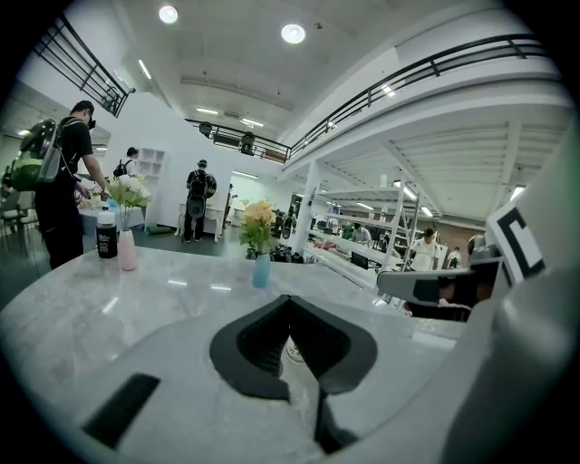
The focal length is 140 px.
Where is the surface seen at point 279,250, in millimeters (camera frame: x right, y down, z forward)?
(-235, 487, 2945)

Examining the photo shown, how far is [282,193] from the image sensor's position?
19.175ft

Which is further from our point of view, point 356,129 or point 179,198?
point 179,198

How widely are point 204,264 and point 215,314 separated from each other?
29.2 centimetres

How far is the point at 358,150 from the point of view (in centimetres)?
229.5

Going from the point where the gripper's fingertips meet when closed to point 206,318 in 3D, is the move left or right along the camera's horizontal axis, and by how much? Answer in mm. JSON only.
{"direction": "left", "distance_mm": 203}

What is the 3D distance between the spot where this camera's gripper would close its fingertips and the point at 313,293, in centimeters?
43.3

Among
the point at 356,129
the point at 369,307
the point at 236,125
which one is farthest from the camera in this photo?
the point at 236,125

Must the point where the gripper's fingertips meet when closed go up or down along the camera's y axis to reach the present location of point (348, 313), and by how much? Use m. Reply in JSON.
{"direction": "down", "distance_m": 0.227}

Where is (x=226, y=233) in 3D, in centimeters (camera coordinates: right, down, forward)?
(-197.3, 15.9, 398.7)

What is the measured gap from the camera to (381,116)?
141.9 cm

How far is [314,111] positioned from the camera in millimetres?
3982

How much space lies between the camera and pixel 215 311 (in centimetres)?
28.6

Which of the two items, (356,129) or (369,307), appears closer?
(369,307)

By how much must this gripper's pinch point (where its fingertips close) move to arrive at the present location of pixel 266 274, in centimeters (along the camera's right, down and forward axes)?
(-8.8, 10.4, 34.1)

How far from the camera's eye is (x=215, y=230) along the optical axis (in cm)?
311.0

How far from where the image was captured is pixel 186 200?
2.76m

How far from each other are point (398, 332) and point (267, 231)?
0.53m

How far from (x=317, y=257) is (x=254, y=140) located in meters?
4.67

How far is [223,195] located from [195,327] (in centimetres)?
350.8

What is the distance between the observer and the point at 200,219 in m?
2.63

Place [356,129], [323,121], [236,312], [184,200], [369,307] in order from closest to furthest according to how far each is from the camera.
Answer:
1. [236,312]
2. [369,307]
3. [356,129]
4. [184,200]
5. [323,121]

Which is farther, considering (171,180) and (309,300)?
(171,180)

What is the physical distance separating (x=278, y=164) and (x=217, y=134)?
8.248 feet

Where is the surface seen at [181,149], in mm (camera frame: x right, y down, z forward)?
(-2595, -1873, 2503)

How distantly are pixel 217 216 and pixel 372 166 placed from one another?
3.91 m

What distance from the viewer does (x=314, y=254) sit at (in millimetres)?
2855
